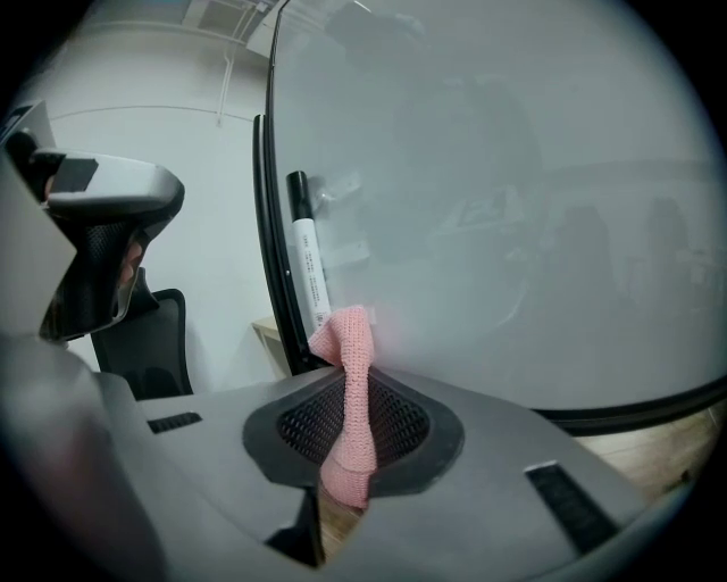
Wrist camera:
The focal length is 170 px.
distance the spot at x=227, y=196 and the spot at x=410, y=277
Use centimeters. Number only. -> 116.8
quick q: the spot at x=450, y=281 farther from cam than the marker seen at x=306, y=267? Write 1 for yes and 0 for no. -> 0
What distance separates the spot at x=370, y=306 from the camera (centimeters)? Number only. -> 11.1
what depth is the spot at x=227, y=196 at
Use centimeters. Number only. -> 76.3
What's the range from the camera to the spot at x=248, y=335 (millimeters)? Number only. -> 817
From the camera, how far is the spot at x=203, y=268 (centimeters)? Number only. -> 67.3
